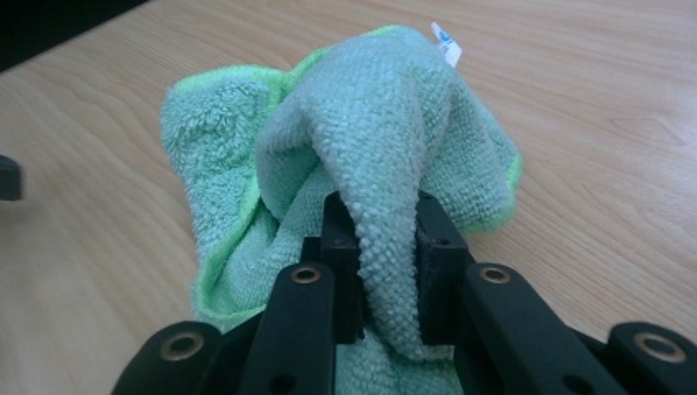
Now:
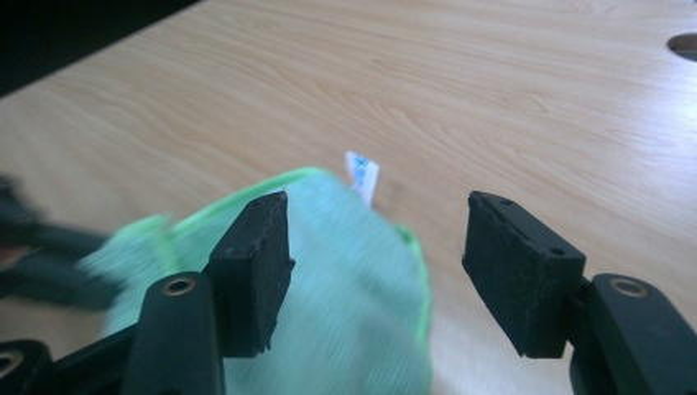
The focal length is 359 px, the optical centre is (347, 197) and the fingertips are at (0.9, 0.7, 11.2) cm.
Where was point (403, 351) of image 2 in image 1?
out of view
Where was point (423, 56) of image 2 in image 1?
[485, 50]
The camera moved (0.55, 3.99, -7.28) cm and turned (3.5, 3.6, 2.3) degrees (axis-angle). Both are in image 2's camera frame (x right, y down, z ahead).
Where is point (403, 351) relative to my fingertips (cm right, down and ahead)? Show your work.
Match in image 1: out of view, so can't triangulate
Depth ≈ 14.7 cm
Right of the camera = (x − centre x) × depth / focal length = (403 − 347) × 14.7 / 359 = 2.3 cm
Down from the camera = (y − centre y) × depth / focal length = (351 − 197) × 14.7 / 359 = 6.3 cm
Offset = (right, down, depth) − fingertips = (2.3, 6.3, 14.7) − (0.9, 0.7, 11.2) = (1.4, 5.6, 3.5) cm
Between the fingers? no
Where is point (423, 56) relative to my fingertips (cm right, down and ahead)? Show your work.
Match in image 1: (485, 50)
Lens distortion: small
With the camera's turn undone = (485, 50) rotated by (-3.5, -3.6, -2.3) degrees = (452, 73)
Shift in x = 452 − 423 = 29 px
Pixels from centre = 452 − 347 = 105 px
Depth = (focal length × move right − pixels from centre × move ahead) / shift = (359 × 0.55 − 105 × (-7.28)) / 29 = (197.45 − (-764.4)) / 29 = 961.85 / 29 = 33.2 cm
Right of the camera = (x − centre x) × depth / focal length = (423 − 347) × 33.2 / 359 = 7.0 cm
Down from the camera = (y − centre y) × depth / focal length = (56 − 197) × 33.2 / 359 = -13.0 cm
Offset = (right, down, depth) − fingertips = (7.0, -13.0, 33.2) − (0.9, 0.7, 11.2) = (6.1, -13.7, 22.0) cm
Between the fingers? no
